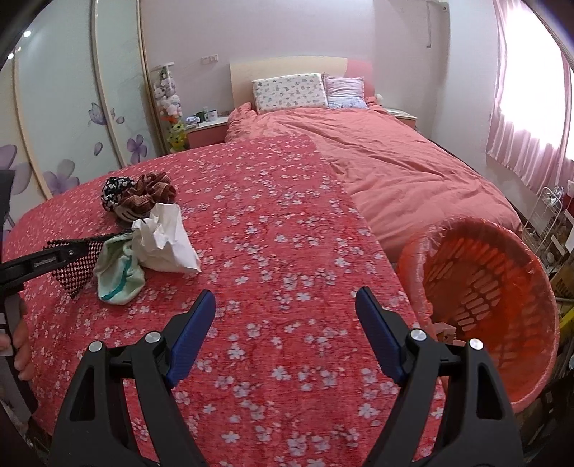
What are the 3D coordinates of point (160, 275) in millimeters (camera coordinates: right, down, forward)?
(-124, 41, 191)

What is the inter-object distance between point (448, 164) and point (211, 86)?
6.958 ft

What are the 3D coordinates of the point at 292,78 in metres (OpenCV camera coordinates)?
(0.059, -1.437, 1.669)

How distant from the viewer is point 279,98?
1705 millimetres

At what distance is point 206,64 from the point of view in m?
1.58

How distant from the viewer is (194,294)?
17.6cm

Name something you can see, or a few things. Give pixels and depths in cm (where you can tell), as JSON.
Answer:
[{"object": "orange trash basket", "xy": [484, 309]}, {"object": "nightstand", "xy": [207, 133], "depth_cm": 176.5}, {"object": "tissue", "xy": [168, 241], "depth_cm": 16.6}, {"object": "bedspread", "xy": [287, 223], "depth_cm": 24.1}, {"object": "pink duvet", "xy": [412, 169], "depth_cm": 89.3}]

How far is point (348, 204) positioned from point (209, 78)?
7.306 ft

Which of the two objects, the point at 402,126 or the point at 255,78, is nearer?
the point at 402,126

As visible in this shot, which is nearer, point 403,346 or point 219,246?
point 403,346

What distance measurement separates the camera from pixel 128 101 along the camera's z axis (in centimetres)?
125.7

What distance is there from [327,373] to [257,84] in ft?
6.98

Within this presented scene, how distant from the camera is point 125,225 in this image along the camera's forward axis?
255 millimetres

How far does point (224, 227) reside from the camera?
24.1 cm

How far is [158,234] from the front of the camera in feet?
0.54

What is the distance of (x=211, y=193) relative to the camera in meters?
0.30

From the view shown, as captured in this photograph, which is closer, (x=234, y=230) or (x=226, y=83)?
(x=234, y=230)

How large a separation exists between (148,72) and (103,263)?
7.787ft
